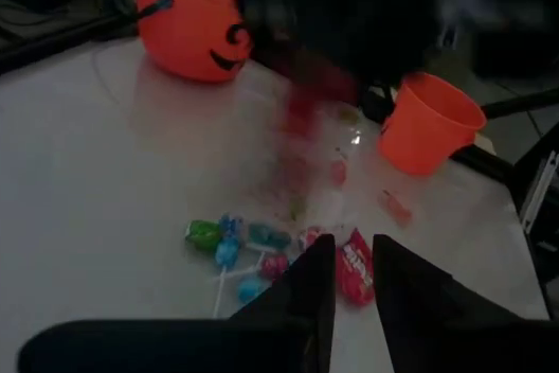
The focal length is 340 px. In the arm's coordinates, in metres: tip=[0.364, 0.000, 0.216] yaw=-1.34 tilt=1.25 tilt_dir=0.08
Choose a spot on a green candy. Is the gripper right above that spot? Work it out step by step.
Green candy: pixel (203, 231)
Where the gripper would land: below the picture
Error right in the picture: about -0.052 m
Error up in the picture: about 0.146 m
Picture right, in the arm's axes = (cos(yaw), sin(yaw)) = (cos(-1.34), sin(-1.34)) = (0.229, -0.973)
Picture up, in the arm's axes = (-sin(yaw), cos(yaw)) = (0.973, 0.229)
Move = error right * picture right + error up * picture up = -0.052 * (0.229, -0.973) + 0.146 * (0.973, 0.229) = (0.130, 0.084) m
Goal = tip + move = (0.364, 0.000) + (0.130, 0.084) = (0.494, 0.084) m
Distance to move = sqrt(0.130^2 + 0.084^2) = 0.155 m
Lined up (within 0.02 m)? 0.155 >= 0.02, so no
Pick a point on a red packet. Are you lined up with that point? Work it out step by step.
Red packet: pixel (355, 273)
Where the gripper would land: below the picture
Error right in the picture: about 0.106 m
Error up in the picture: about 0.148 m
Picture right, in the arm's axes = (cos(yaw), sin(yaw)) = (cos(-1.34), sin(-1.34)) = (0.229, -0.973)
Picture up, in the arm's axes = (-sin(yaw), cos(yaw)) = (0.973, 0.229)
Move = error right * picture right + error up * picture up = 0.106 * (0.229, -0.973) + 0.148 * (0.973, 0.229) = (0.168, -0.069) m
Goal = tip + move = (0.364, 0.000) + (0.168, -0.069) = (0.532, -0.069) m
Distance to move = sqrt(0.168^2 + (-0.069)^2) = 0.182 m
Lined up (within 0.02 m)? 0.182 >= 0.02, so no
